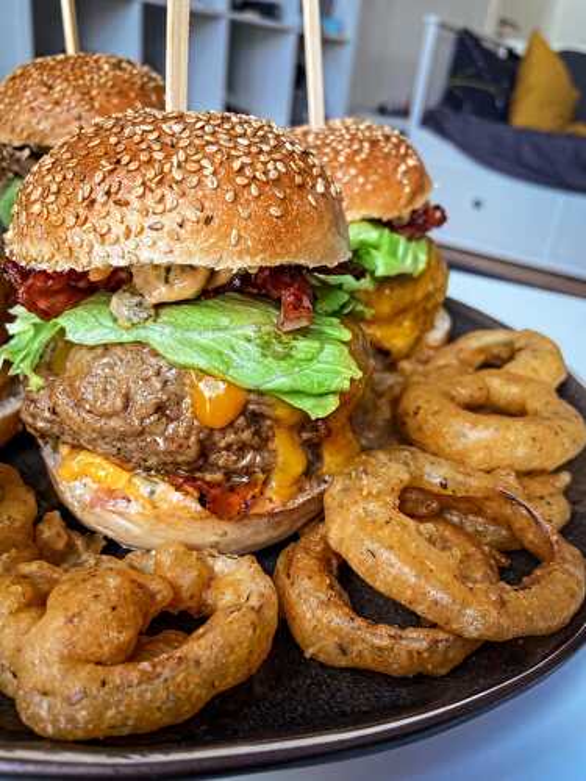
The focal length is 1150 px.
Q1. I'd like the real length of the sesame seed bun top at (178,197), please. In centimeters, please. Roughly is fine. Digits only.
A1. 11

Q2. I'd like the real length of the onion ring at (113,627), please. In centimeters, please. Roughly is fine. Digits only.
A2. 8

